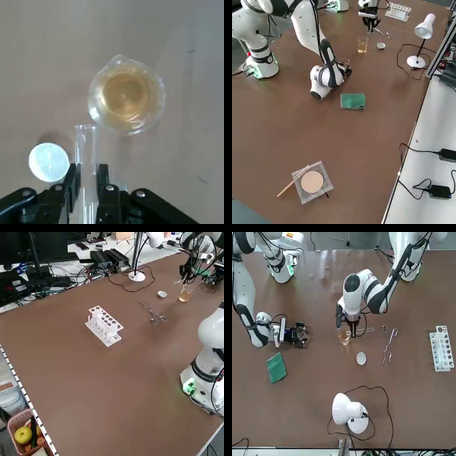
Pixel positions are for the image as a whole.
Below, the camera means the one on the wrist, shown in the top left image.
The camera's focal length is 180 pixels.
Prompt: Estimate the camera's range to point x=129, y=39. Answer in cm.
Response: 27.0cm.

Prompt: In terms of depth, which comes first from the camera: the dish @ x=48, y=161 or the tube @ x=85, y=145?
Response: The tube.

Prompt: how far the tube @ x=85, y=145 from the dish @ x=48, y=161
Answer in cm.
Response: 17.1cm.

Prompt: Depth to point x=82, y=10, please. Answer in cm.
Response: 26.4cm.

